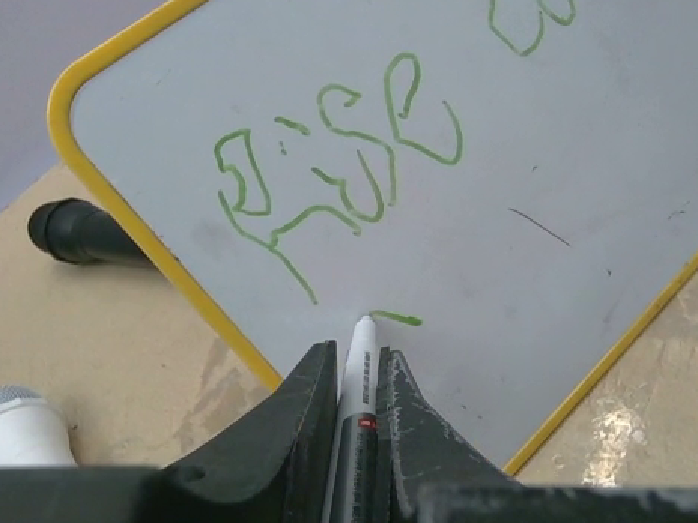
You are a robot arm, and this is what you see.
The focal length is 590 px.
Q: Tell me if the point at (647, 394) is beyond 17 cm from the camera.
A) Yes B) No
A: A
